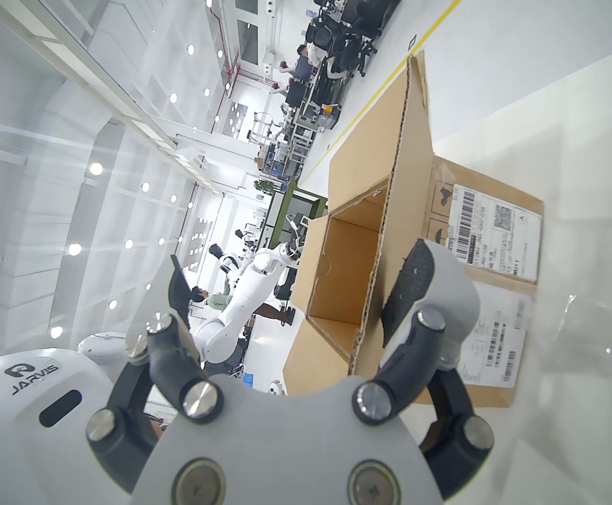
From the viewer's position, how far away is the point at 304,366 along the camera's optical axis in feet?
1.26

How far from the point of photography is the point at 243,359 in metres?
5.33

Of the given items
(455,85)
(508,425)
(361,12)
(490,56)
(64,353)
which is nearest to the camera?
(508,425)

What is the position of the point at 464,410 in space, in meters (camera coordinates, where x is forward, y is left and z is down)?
(0.065, -0.052, 0.052)

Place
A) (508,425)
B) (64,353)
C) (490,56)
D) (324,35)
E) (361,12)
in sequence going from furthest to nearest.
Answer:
(324,35), (361,12), (490,56), (64,353), (508,425)

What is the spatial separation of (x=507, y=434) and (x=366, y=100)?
3.54m

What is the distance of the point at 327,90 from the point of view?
4.41 m

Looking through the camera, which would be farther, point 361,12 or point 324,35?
point 324,35

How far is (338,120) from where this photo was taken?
433.6 centimetres

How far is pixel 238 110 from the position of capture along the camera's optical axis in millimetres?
6517

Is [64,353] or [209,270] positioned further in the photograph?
[209,270]

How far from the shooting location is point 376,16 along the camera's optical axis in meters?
2.87

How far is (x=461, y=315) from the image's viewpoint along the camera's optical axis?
7.5 cm

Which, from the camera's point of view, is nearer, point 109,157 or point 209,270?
point 109,157

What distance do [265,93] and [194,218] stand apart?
4.18 meters

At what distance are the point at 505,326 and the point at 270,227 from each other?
203.7cm

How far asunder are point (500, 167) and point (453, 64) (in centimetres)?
171.7

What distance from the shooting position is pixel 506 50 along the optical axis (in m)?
0.99

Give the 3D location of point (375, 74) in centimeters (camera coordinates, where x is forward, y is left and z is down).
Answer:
(291.2, -104.5, -224.8)

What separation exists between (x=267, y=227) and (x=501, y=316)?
2049 mm

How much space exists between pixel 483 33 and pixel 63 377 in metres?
2.21

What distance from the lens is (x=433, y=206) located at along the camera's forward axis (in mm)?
212

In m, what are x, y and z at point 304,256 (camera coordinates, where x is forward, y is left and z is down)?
(0.593, -0.018, 0.034)
